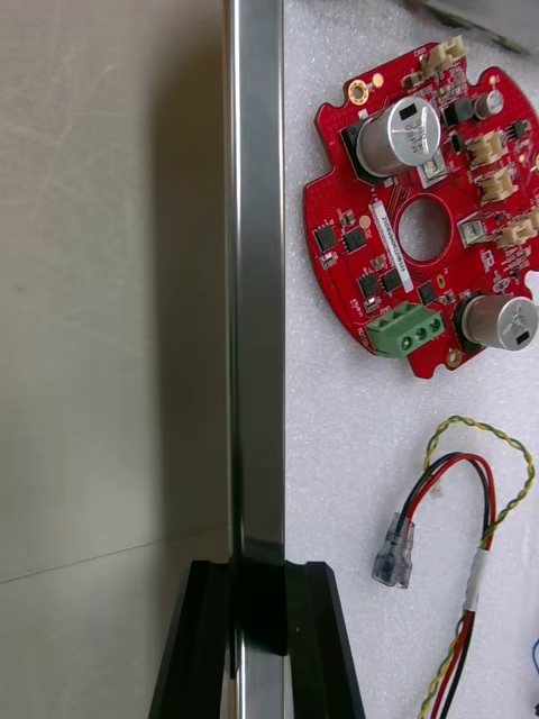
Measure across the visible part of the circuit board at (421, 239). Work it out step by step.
Actual size ≈ 11.0 cm
Endpoints: (421, 47), (421, 376)
Size in the image = 376 − 47 = 329 px
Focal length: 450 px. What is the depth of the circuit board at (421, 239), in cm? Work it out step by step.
Depth = focal length × actual size / size in the image = 450 × 11.0 / 329 = 15.0 cm
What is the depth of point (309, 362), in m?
0.146
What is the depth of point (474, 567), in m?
0.192
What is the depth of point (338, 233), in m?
0.141
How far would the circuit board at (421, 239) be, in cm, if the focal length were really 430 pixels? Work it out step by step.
Depth = focal length × actual size / size in the image = 430 × 11.0 / 329 = 14.4 cm
